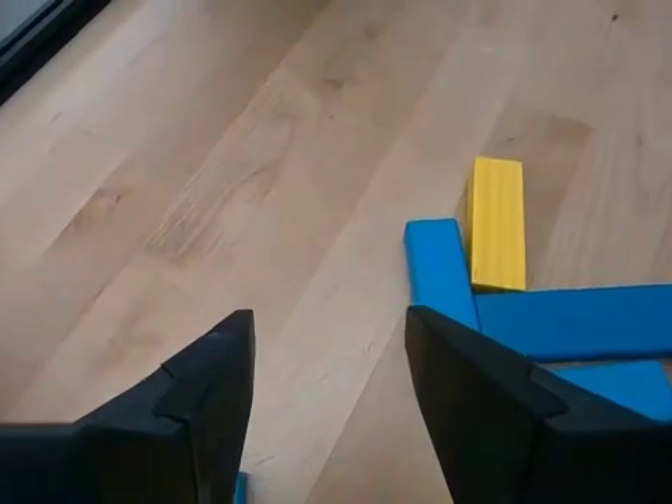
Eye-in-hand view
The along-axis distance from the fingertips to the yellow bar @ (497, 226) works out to 0.113 meters.
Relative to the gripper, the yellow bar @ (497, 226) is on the right.
